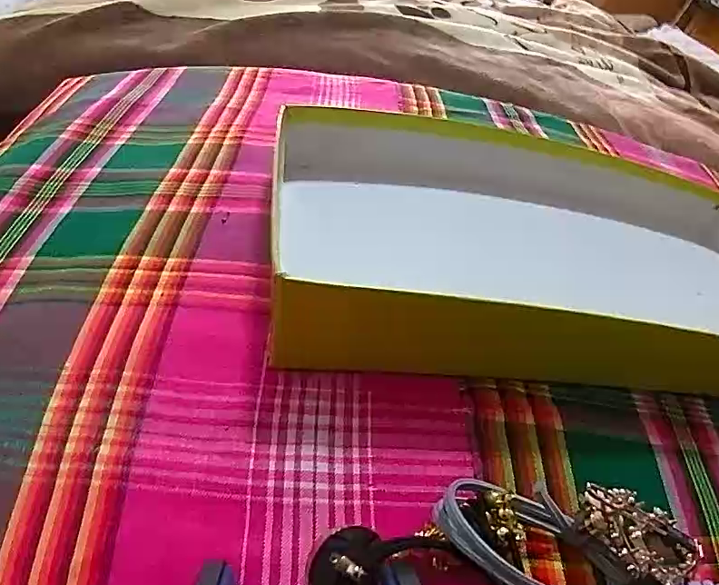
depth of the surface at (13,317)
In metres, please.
0.170 m.
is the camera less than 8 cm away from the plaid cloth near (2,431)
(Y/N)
N.
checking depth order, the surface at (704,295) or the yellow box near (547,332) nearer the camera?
The yellow box near (547,332).
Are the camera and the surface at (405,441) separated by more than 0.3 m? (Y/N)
N.
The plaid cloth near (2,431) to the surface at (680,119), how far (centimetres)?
108.1 cm.
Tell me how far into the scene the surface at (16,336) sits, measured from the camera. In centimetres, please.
16.4 cm.
